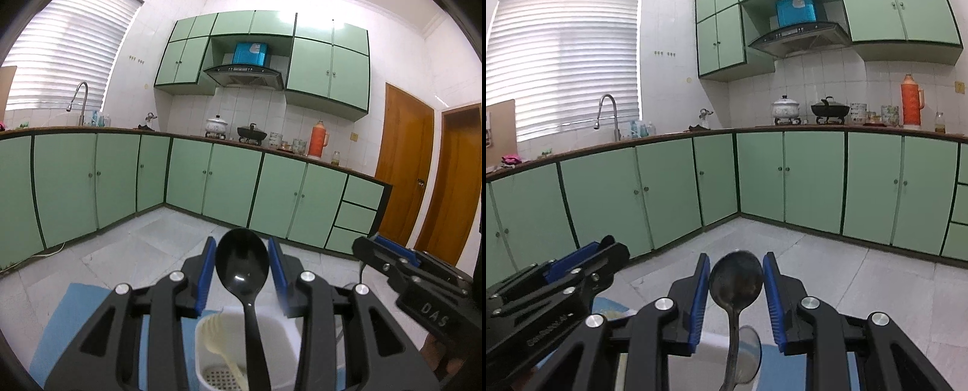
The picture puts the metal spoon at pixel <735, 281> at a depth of 0.1 meters.
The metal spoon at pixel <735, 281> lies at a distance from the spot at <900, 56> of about 2.0 meters.
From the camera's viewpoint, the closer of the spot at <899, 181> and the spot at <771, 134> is the spot at <899, 181>.
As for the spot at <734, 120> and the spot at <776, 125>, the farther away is the spot at <734, 120>.
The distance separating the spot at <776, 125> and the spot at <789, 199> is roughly 0.6 meters.
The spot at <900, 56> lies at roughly 1.2 meters from the camera.
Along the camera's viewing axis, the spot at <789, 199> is 1.8 meters out.
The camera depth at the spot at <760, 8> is 1.7 meters.
